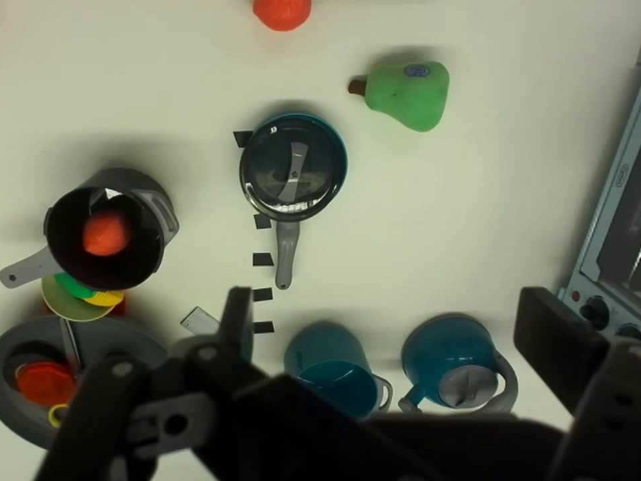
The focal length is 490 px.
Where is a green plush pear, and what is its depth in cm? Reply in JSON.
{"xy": [405, 89], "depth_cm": 47.7}
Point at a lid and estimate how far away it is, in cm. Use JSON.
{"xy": [295, 157], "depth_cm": 51.9}
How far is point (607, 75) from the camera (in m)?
0.538
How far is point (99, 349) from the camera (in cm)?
62.6
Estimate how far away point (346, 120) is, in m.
0.538
